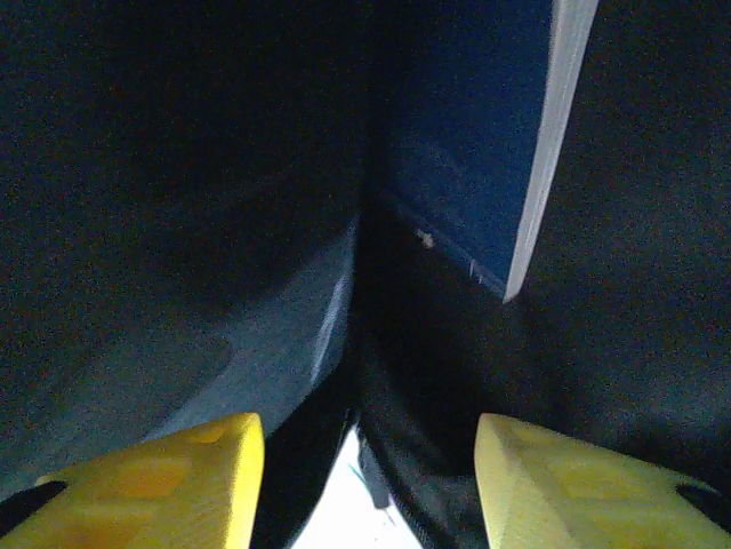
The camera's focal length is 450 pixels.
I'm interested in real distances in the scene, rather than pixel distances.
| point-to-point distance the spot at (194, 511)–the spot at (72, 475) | 22 millimetres |
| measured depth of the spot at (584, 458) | 71 millimetres |
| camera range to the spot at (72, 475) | 66 millimetres |
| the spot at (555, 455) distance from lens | 72 millimetres |
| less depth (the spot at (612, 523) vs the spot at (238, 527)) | The spot at (612, 523) |
